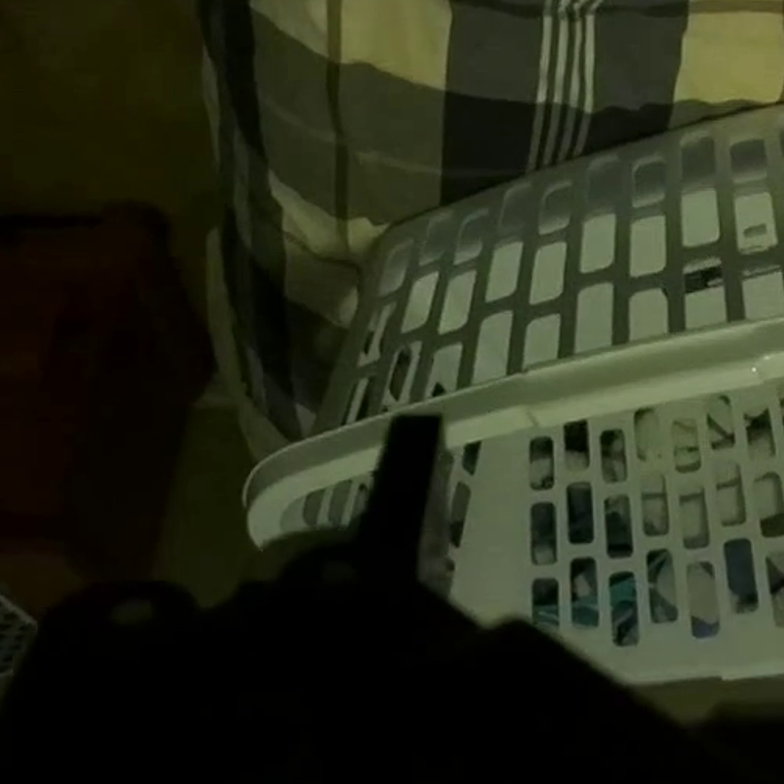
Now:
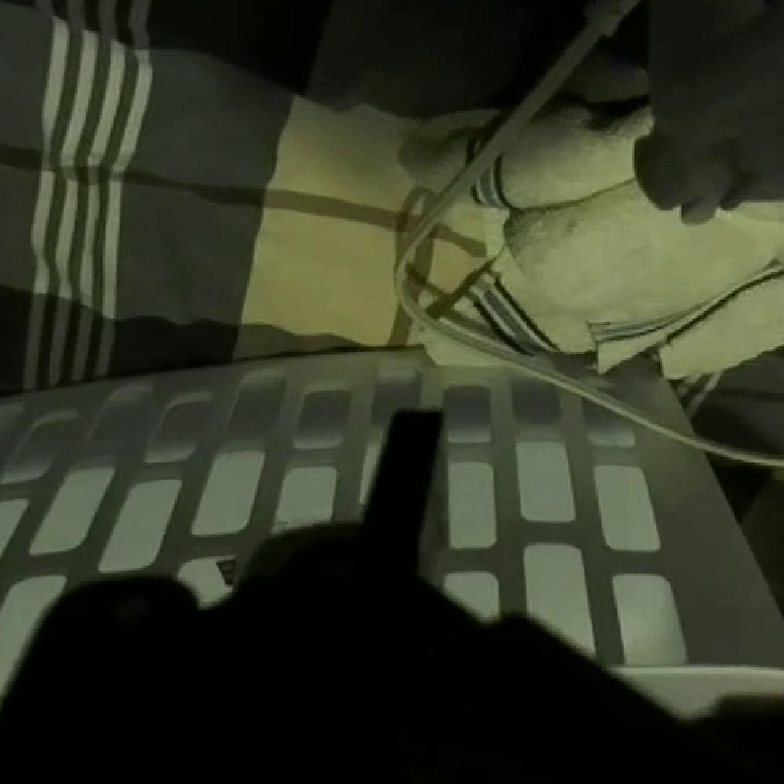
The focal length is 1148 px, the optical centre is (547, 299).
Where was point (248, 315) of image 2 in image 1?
[678, 94]
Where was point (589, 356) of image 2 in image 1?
out of view
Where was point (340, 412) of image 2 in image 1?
[759, 154]
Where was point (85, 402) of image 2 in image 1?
[573, 174]
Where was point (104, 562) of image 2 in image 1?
[632, 271]
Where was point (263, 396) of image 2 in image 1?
[699, 151]
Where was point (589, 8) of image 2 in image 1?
out of view
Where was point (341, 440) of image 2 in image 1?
[766, 173]
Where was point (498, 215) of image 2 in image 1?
out of view
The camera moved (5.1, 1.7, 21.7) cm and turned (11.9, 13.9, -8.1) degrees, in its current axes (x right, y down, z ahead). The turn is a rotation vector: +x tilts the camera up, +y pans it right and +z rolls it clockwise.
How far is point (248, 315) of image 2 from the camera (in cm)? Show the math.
Same point in image 1: (678, 94)
Lens distortion: small
With the camera's turn undone = (678, 94) rotated by (-11.9, -13.9, 8.1) degrees = (409, 335)
Parallax in x = 409 - 248 = 161 px
Pixels from centre = 409 - 547 = -138 px
Depth = (focal length * move right - pixels from centre * move ahead) / parallax = (1148 * 5.1 - (-138) * 21.7) / 161 = (5854.8 - (-2994.6)) / 161 = 8849.4 / 161 = 55.0 cm
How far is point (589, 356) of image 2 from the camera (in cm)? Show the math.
Same point in image 1: out of view, so can't triangulate
Estimated depth ~ 54.5 cm
